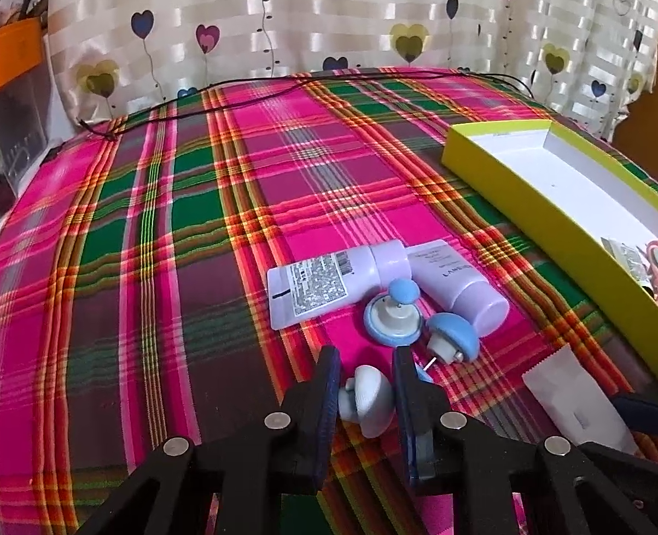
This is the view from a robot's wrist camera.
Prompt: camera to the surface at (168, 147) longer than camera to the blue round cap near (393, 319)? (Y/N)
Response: Y

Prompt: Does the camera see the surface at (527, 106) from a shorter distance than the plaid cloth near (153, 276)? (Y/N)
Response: N

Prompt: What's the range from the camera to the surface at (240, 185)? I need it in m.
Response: About 0.239 m

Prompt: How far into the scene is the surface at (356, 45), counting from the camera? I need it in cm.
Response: About 46.5 cm

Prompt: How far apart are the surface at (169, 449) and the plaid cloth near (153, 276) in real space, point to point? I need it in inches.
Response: About 5.3 in

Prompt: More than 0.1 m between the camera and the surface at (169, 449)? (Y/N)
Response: N

